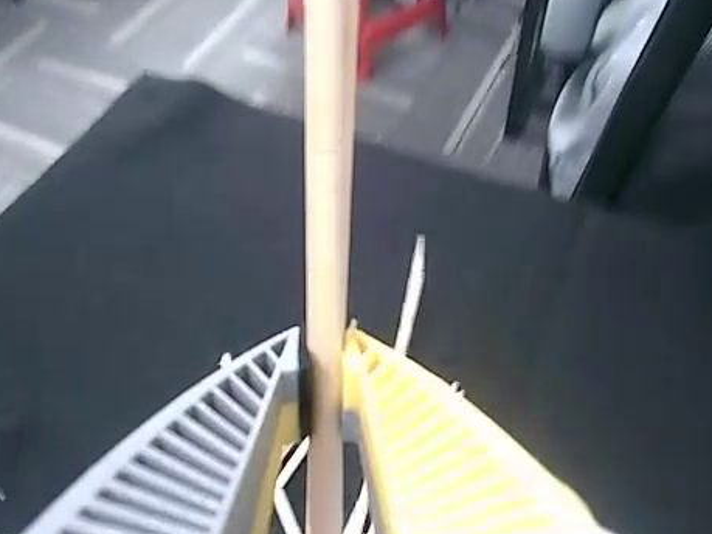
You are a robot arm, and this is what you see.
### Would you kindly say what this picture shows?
A gripper with one grey and one yellow ribbed finger is holding a long, pale wooden-looking stick upright over a black surface.

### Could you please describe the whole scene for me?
Two ribbed gripper fingers, one grey and one yellow, hold a long pale stick in the middle of the view. Below them is a broad black surface with some thin, light-coloured sticks on it. In the blurry background there is a grey floor with light streaks, something red with legs, and a pale grey item beside a dark frame.

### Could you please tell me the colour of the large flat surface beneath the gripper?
Black

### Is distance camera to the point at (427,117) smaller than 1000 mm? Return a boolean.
false

